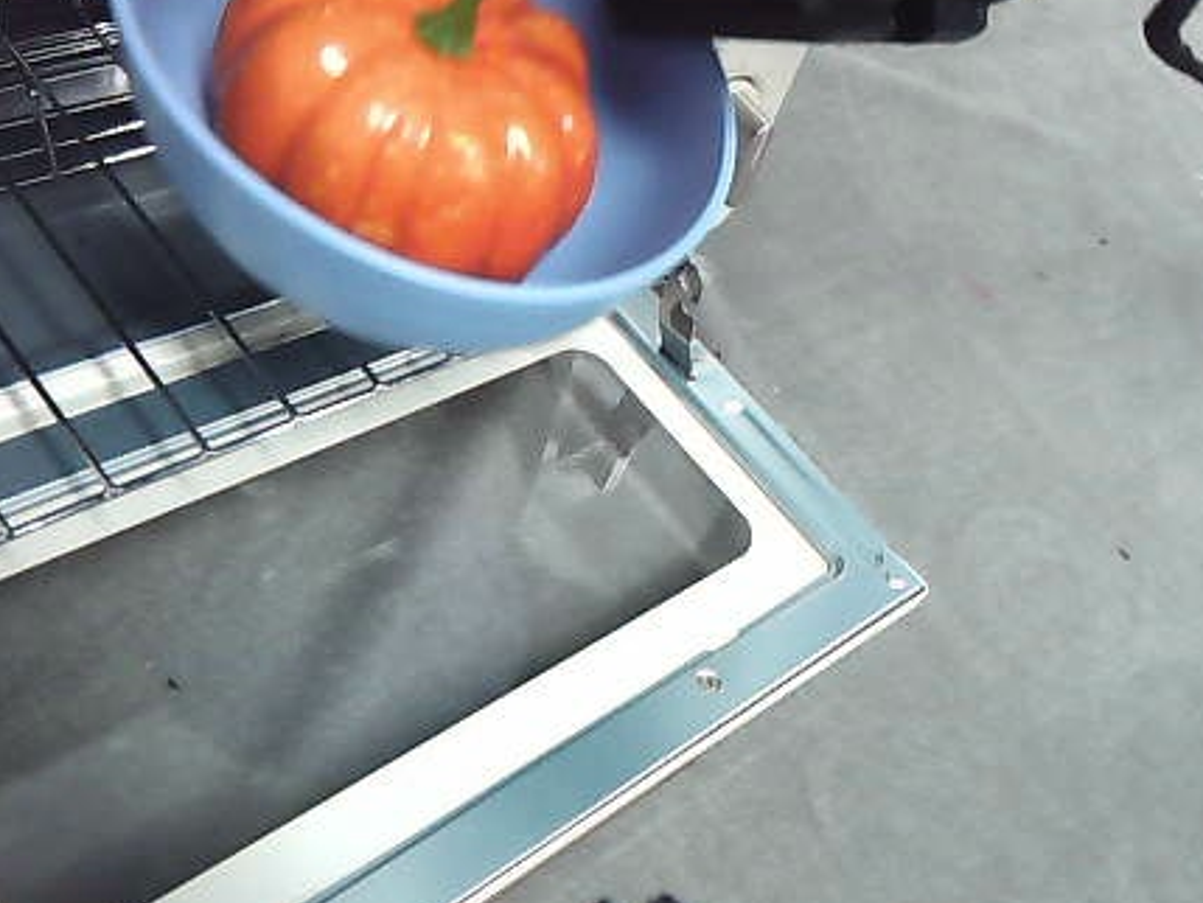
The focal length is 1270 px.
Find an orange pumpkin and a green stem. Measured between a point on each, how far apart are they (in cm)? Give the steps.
Orange pumpkin: at (408, 96), depth ~ 25.6 cm
Green stem: at (452, 26), depth ~ 26.3 cm
Offset in the image plane ~ 1.9 cm
Depth offset = 26.3 - 25.6 = 0.7 cm
Straight-line distance = sqrt(offset in the image plane**2 + depth offset**2) = sqrt(1.9**2 + 0.7**2) = 2.0 cm
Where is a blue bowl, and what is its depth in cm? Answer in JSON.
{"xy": [657, 91], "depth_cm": 31.0}
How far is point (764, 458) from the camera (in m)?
0.400
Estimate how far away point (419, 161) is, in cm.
25.7
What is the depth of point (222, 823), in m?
0.325
